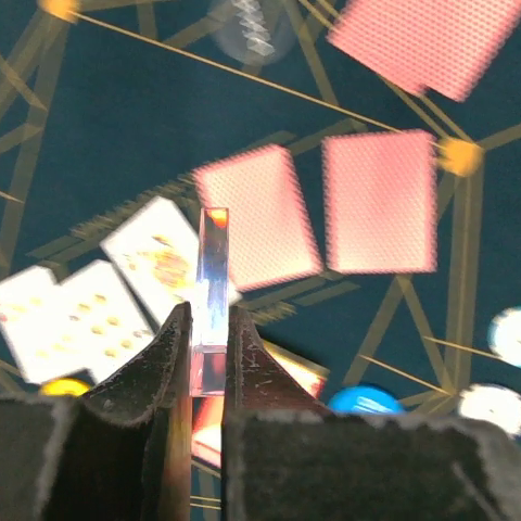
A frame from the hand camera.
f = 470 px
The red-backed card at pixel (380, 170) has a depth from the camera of 0.301 m.
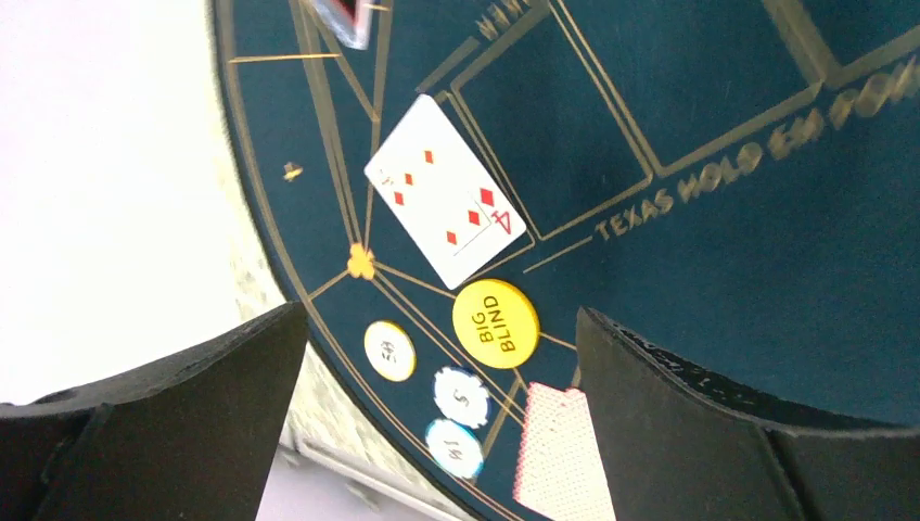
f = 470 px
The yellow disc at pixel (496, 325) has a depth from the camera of 0.253 m.
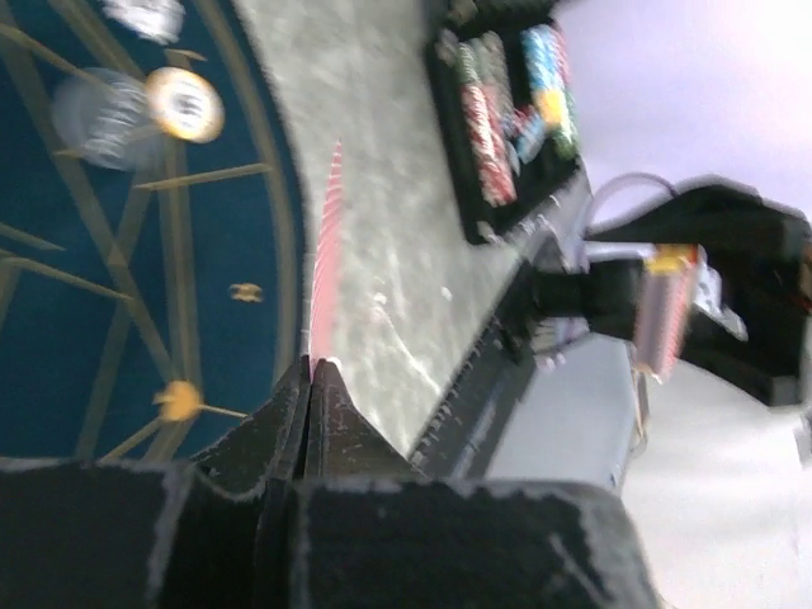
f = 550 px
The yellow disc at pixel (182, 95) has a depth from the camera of 0.313 m.
